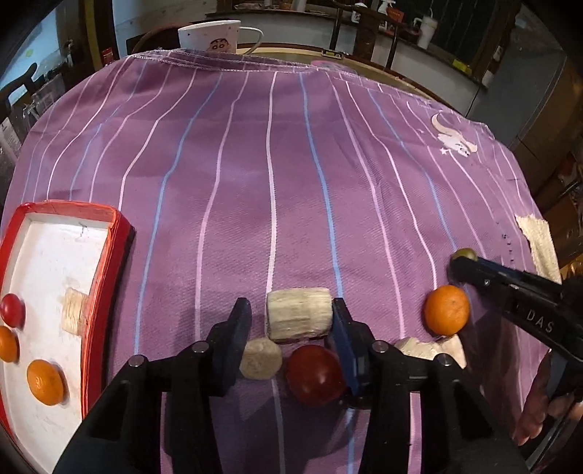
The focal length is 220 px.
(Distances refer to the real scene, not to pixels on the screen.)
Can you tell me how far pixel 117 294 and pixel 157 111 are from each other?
22.1cm

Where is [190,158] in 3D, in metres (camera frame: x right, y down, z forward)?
(-0.090, -0.078, 0.175)

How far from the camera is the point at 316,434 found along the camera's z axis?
3.73 inches

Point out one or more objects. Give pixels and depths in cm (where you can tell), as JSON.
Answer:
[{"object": "red tomato", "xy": [315, 373], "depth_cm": 9.3}, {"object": "orange", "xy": [446, 310], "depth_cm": 11.5}, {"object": "white mug", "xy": [209, 34]}, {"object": "red-rimmed tray", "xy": [120, 233], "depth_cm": 11.6}, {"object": "pale cut chunk", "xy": [298, 318], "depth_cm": 10.8}, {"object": "purple striped cloth", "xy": [291, 164], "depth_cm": 18.3}]

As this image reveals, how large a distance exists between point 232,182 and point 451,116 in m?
0.452

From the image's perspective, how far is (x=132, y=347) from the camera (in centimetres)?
10.3

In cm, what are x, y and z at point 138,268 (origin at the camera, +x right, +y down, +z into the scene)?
(-10.3, 1.6, 12.6)

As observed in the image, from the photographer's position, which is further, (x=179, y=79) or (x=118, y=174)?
(x=179, y=79)

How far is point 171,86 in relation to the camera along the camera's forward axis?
235 millimetres

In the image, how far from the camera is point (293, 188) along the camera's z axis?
0.169 metres

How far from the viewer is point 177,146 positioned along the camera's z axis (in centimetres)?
18.0

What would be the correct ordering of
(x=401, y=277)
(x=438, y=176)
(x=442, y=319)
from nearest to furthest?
(x=442, y=319) < (x=401, y=277) < (x=438, y=176)

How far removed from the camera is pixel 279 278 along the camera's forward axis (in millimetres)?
137

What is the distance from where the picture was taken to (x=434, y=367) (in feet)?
0.203

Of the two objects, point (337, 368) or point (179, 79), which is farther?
point (179, 79)

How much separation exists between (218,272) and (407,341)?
12.1 centimetres

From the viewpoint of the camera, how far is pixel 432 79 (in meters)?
0.960

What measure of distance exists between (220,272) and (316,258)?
0.202 ft
